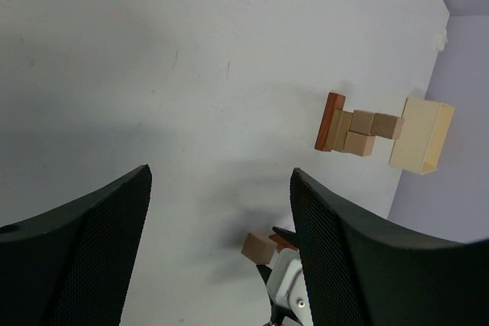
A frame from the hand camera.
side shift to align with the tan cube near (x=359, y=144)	Right 7.2in.
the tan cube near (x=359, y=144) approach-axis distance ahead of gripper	7.4in.
